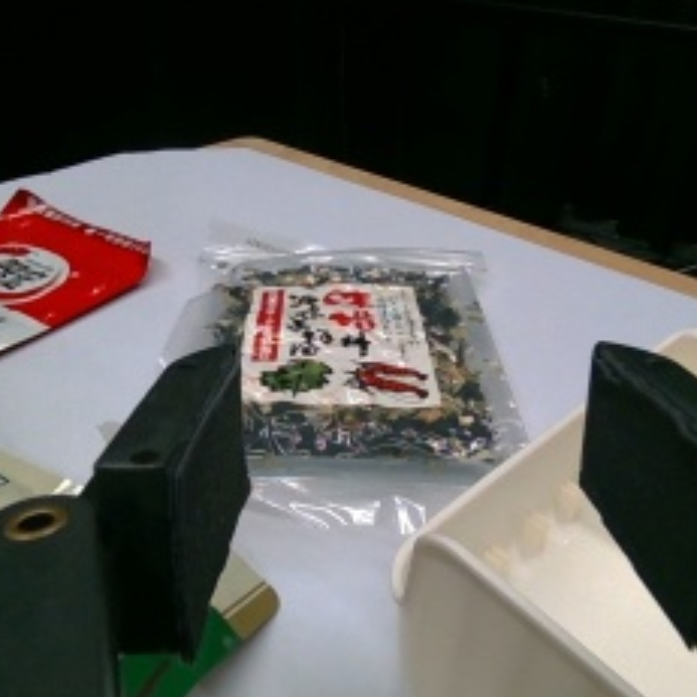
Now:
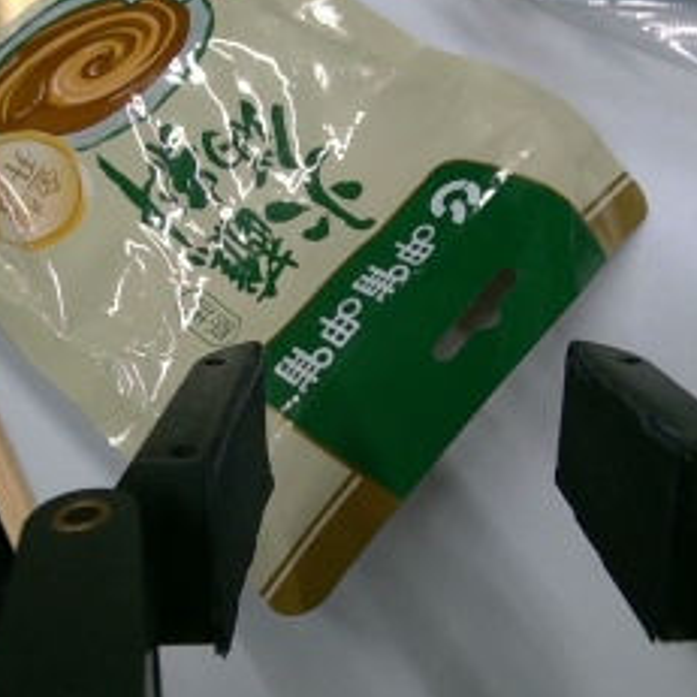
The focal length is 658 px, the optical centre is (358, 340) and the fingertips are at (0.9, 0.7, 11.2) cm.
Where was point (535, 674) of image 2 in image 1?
out of view
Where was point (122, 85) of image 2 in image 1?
out of view
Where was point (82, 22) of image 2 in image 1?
out of view
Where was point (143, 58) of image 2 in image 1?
out of view
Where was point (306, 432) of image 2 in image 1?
out of view
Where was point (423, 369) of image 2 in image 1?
out of view
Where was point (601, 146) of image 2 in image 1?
[246, 566]
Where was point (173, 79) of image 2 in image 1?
out of view
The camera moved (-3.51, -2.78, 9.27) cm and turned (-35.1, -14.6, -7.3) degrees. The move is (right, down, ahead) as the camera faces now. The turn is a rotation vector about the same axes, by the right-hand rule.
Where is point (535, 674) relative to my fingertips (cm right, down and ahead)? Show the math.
Same point in image 1: out of view, so can't triangulate
Depth by eye ≈ 12.1 cm
Right of the camera = (x − centre x) × depth ÷ focal length = (535 − 358) × 12.1 ÷ 658 = 3.3 cm
Down from the camera = (y − centre y) × depth ÷ focal length = (674 − 340) × 12.1 ÷ 658 = 6.1 cm
From the fingertips = (right, down, depth) − fingertips = (3.3, 6.1, 12.1) − (0.9, 0.7, 11.2) = (2.4, 5.4, 0.9) cm
If I closed now, would that point be between the fingertips? no
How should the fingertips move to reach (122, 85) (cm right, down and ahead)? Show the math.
Same point in image 1: out of view, so can't triangulate
Depth by eye ≈ 16.3 cm
Right of the camera = (x − centre x) × depth ÷ focal length = (122 − 358) × 16.3 ÷ 658 = -5.8 cm
Down from the camera = (y − centre y) × depth ÷ focal length = (85 − 340) × 16.3 ÷ 658 = -6.3 cm
From the fingertips = (right, down, depth) − fingertips = (-5.8, -6.3, 16.3) − (0.9, 0.7, 11.2) = (-6.7, -7.0, 5.1) cm
If I closed now, would that point be between the fingertips? no
